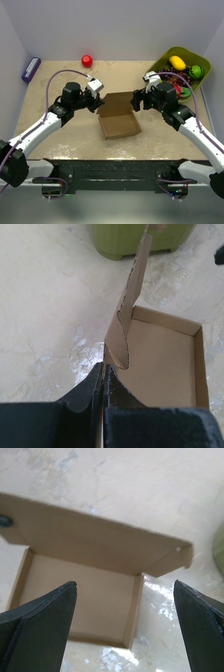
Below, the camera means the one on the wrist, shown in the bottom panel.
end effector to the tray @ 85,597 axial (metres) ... 0.086
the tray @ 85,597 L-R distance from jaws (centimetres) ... left 7.4
